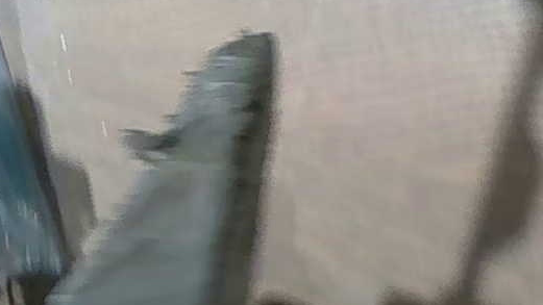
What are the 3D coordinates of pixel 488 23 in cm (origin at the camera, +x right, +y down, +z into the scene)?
(10.1, -6.0, 30.2)

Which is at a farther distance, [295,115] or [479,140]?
[295,115]

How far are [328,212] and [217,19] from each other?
135 millimetres

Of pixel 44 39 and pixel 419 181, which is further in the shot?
pixel 44 39

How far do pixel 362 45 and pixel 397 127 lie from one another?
4.8 cm

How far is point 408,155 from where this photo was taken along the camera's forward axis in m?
0.361

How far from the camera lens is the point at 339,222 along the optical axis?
1.355ft

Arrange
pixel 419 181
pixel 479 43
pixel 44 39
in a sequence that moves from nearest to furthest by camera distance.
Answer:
1. pixel 479 43
2. pixel 419 181
3. pixel 44 39

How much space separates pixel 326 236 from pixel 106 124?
0.625 feet

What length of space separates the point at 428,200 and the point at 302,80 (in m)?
0.098

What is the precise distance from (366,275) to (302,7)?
169mm

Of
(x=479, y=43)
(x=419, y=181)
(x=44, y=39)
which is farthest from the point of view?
(x=44, y=39)

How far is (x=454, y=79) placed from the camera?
0.324 metres

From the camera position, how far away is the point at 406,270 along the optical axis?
39.6 cm

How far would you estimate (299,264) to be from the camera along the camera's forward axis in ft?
1.476

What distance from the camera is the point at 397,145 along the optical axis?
14.27 inches

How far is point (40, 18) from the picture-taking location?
1.661 ft

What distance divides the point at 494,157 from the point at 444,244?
0.066 metres

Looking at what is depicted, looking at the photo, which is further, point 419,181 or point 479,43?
point 419,181

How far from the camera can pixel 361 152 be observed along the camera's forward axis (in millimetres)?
380

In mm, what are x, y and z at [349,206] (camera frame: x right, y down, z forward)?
(47, 32, 403)

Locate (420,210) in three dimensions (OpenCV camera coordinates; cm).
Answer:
(8.3, 3.3, 37.1)

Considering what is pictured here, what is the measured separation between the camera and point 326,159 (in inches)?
15.66
